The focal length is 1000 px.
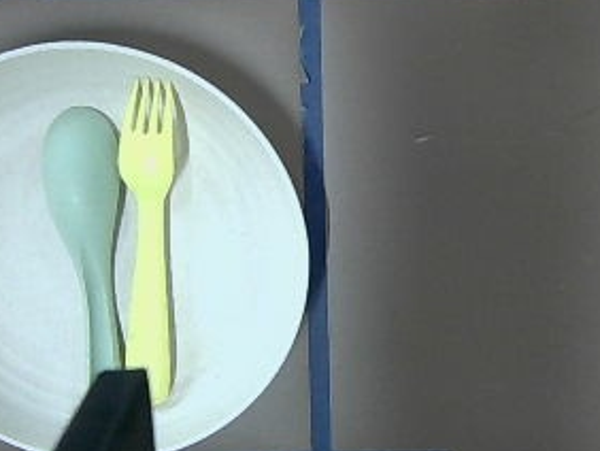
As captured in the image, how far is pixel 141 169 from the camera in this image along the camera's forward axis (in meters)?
0.450

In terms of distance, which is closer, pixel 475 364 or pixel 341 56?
pixel 341 56

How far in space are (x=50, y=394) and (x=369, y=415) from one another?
0.156 meters

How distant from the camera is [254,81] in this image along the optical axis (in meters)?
0.455

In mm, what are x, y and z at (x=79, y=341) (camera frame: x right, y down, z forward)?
(-106, 56, 497)

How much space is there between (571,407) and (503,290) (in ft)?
0.230

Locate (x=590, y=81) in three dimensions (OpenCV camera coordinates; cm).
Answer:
(13.2, -6.5, 44.0)

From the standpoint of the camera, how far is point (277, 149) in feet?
1.524

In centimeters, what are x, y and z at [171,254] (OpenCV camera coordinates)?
(-6.0, 1.3, 47.6)

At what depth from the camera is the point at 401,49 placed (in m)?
0.444

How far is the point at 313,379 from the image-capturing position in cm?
49.5

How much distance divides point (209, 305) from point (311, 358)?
2.22 inches

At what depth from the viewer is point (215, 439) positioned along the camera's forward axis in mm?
509

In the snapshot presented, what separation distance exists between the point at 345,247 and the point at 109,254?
110mm

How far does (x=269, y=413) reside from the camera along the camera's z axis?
1.649 ft

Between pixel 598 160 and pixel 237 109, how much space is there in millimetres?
167

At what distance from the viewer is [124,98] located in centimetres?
45.5

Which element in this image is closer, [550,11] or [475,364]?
[550,11]

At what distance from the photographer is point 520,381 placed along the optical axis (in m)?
0.486

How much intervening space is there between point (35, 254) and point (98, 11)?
12.0 cm

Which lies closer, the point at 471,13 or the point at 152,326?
the point at 471,13
